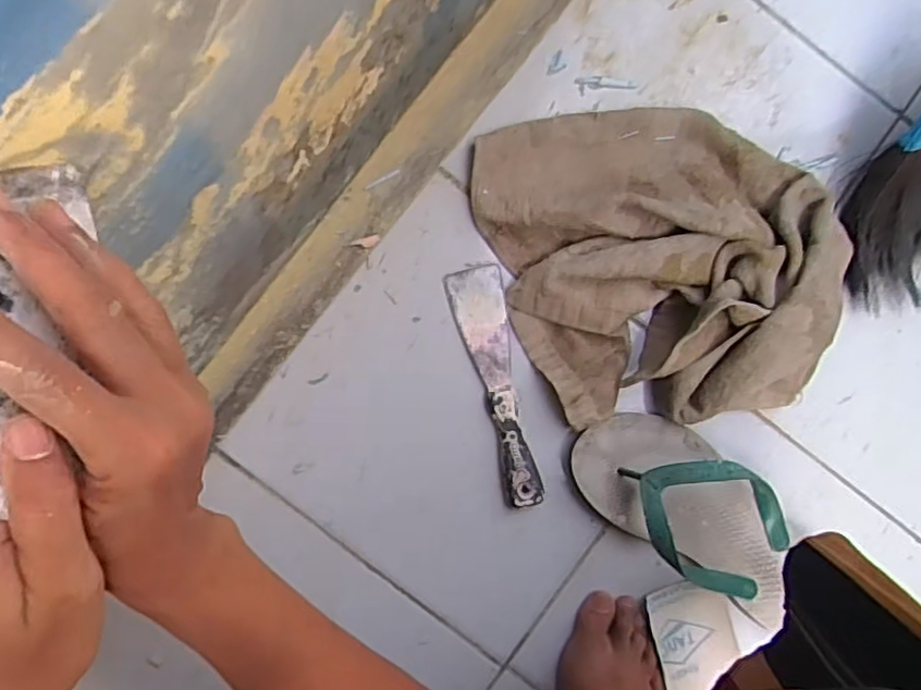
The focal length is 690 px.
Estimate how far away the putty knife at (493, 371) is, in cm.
57.3
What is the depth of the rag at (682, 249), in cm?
56.5
